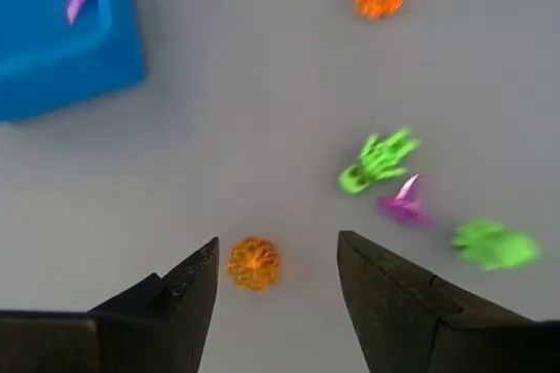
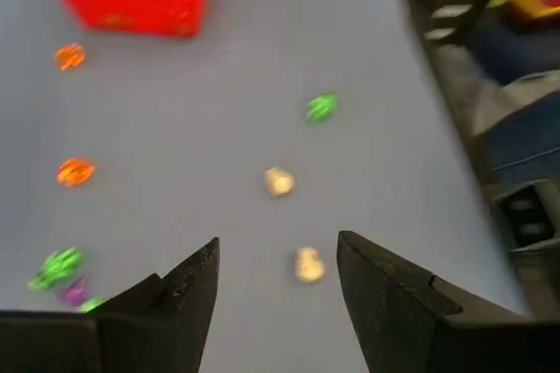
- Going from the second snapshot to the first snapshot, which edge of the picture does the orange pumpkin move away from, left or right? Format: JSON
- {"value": "left"}
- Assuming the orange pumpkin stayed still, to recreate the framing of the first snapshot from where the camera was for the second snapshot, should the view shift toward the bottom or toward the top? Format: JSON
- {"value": "toward the top"}
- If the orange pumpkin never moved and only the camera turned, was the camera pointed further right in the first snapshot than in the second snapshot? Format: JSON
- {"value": "no"}
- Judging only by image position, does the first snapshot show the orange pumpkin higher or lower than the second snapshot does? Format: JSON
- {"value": "lower"}
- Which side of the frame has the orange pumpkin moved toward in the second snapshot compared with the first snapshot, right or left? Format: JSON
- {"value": "left"}
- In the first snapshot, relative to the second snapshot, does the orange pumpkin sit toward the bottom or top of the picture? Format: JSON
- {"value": "bottom"}
